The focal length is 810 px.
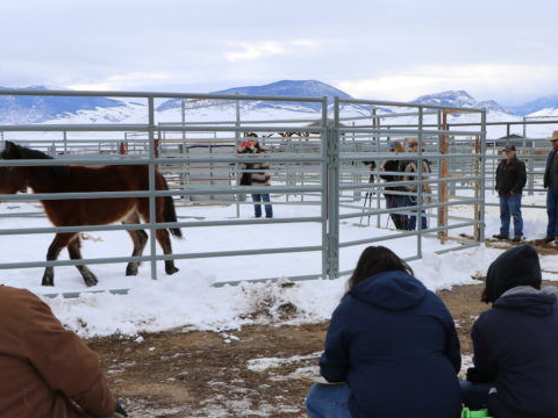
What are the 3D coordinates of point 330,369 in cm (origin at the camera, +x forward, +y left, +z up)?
(334, -22, -67)

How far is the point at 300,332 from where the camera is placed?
7.14 metres

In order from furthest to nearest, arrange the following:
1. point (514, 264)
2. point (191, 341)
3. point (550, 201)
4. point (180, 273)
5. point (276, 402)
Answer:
1. point (550, 201)
2. point (180, 273)
3. point (191, 341)
4. point (276, 402)
5. point (514, 264)

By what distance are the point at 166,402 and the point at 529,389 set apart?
282 cm

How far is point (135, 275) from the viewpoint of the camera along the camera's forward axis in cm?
893

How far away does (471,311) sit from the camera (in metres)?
8.01

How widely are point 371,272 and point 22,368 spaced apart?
139 cm

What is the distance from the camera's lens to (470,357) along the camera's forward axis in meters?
6.17

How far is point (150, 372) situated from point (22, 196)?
246cm

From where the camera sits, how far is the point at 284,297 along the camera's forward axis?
26.0ft

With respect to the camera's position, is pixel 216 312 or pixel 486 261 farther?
pixel 486 261

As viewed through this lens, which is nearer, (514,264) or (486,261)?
(514,264)

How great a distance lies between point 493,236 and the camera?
13813mm

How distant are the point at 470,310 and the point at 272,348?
98.3 inches

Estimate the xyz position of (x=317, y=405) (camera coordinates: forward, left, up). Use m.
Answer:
(3.62, -0.18, -0.90)

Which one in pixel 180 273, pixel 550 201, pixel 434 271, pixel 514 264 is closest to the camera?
pixel 514 264

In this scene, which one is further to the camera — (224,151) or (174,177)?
(224,151)

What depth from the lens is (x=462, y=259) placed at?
33.9ft

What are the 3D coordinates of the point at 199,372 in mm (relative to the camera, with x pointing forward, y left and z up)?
(6002, 589, -1212)

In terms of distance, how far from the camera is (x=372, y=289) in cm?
320

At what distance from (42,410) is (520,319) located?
6.08 ft

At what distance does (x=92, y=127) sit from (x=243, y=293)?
103 inches

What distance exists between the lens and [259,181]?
52.5 feet
